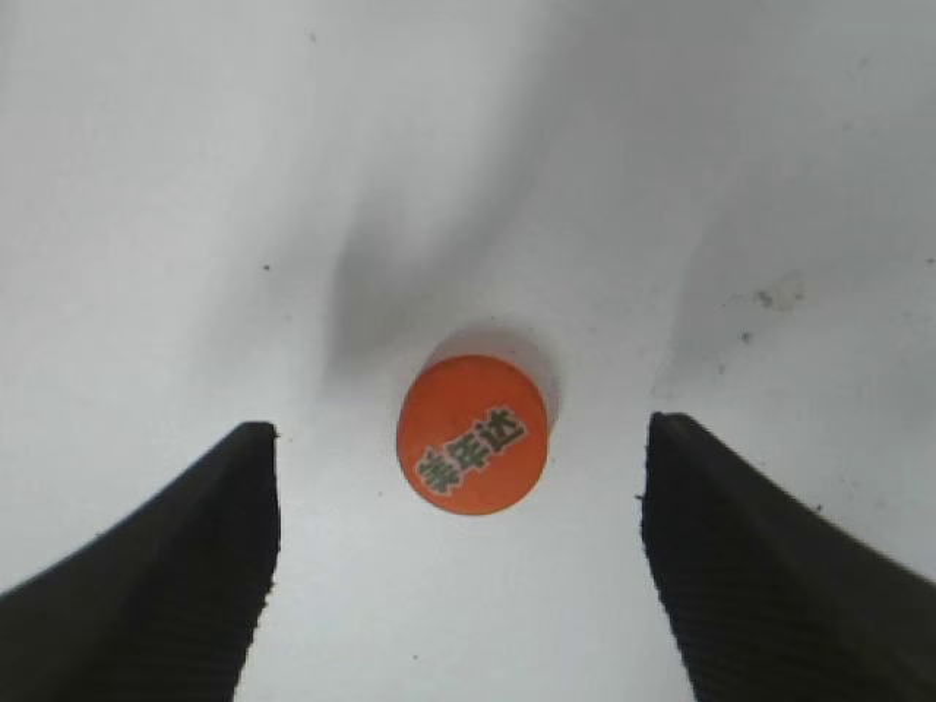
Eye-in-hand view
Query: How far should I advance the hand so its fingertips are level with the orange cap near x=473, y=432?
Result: 0.7 cm.
